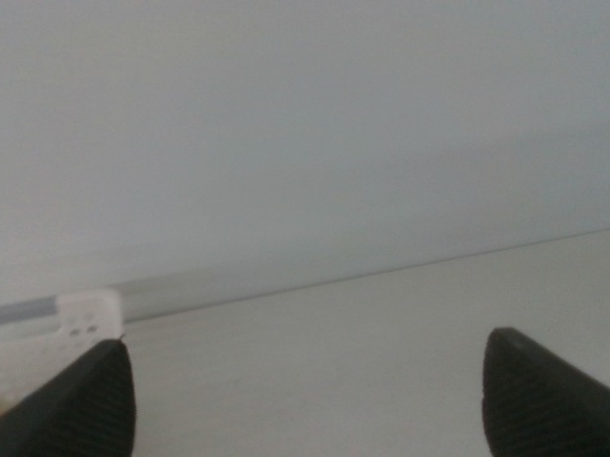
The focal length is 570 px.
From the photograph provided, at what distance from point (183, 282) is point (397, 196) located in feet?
0.894

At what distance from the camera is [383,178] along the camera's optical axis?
2.163 ft

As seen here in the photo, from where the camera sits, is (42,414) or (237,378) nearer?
(42,414)

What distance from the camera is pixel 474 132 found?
0.653 m

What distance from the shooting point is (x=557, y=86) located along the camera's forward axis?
64.2 cm

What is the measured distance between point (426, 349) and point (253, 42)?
0.381m

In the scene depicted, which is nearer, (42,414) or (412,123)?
(42,414)

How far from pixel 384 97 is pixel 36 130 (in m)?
0.336

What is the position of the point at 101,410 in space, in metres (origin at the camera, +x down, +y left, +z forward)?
(0.031, 0.035, 0.098)

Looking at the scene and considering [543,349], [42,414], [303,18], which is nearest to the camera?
[42,414]

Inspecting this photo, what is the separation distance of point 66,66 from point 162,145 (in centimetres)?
11.0

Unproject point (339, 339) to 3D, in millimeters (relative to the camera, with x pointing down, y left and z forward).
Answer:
(129, -40, 667)

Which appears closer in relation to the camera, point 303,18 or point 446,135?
point 303,18

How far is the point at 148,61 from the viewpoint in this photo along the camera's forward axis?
1.662 feet

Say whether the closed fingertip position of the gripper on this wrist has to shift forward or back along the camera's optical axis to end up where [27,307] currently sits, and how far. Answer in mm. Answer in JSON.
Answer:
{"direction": "forward", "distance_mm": 392}

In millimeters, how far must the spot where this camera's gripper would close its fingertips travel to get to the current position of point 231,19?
445

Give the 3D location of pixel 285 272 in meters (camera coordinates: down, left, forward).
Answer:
(0.054, 0.024, 0.711)

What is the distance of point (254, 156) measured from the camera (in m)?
0.595

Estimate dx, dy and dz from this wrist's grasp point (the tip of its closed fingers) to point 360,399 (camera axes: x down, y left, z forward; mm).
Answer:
(150, -56, 483)

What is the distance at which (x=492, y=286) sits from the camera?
0.732 metres

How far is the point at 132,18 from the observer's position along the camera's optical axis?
482mm

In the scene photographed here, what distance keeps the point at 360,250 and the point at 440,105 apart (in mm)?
205

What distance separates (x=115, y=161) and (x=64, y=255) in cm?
12.9

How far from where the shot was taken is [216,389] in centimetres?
61.4

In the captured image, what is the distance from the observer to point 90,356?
0.105m

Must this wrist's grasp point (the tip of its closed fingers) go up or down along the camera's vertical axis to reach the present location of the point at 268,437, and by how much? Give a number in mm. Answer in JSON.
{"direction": "down", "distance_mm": 178}

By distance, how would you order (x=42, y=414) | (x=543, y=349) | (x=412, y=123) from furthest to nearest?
(x=412, y=123) → (x=543, y=349) → (x=42, y=414)
